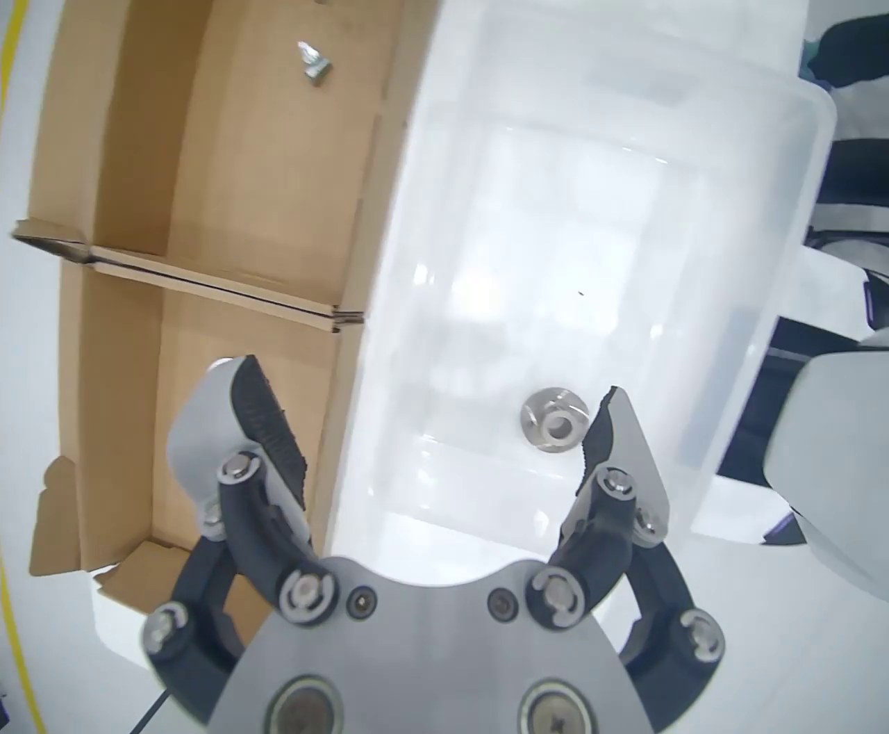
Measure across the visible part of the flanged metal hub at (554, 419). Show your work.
True size ≈ 5.4 cm
Endpoints: (551, 388), (559, 453)
Apparent size = √((559 - 551)² + (453 - 388)²) = 65 px
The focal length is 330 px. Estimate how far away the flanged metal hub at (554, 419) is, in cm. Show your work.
Depth = focal length × true size / apparent size = 330 × 5.4 / 65 = 27.4 cm
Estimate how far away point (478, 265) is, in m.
0.272
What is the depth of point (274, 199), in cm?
28.3
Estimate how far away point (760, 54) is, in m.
0.221
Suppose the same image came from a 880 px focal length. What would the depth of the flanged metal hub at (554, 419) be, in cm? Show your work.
Depth = focal length × true size / apparent size = 880 × 5.4 / 65 = 73.1 cm
